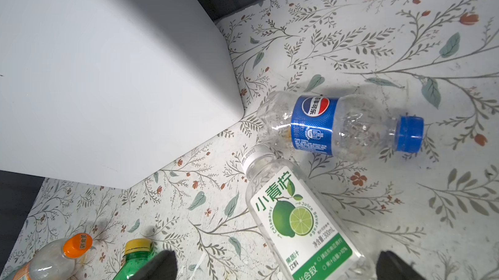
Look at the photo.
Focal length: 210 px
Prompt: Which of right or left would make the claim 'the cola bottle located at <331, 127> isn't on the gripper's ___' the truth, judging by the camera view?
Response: left

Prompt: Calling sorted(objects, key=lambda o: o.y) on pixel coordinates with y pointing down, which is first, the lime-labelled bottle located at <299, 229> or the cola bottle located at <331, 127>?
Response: the cola bottle

